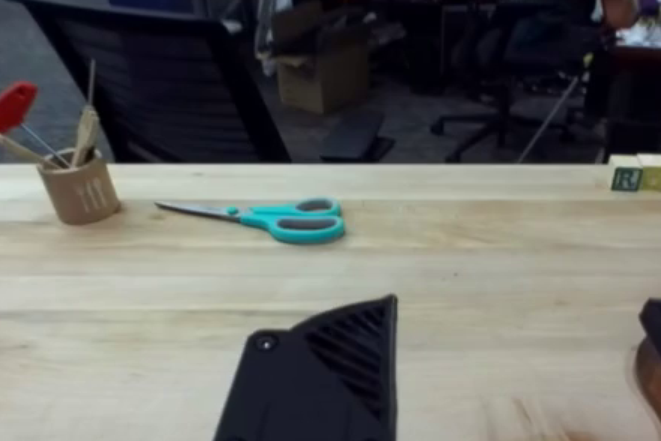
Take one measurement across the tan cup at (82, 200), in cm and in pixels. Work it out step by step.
Physical span ≈ 5.6 cm
Opposite edges: (72, 168), (90, 222)
Span in pixels = √((90 − 72)² + (222 − 168)²) = 57 px
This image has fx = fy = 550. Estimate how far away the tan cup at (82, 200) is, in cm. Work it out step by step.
Distance from the camera = focal length × physical span ÷ span in pixels = 550 × 5.6 ÷ 57 = 54.0 cm
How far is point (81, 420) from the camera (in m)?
0.356
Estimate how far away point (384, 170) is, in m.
0.646
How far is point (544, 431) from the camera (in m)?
0.349
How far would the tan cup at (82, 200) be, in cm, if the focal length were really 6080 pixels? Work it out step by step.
Distance from the camera = focal length × physical span ÷ span in pixels = 6080 × 5.6 ÷ 57 = 597.3 cm
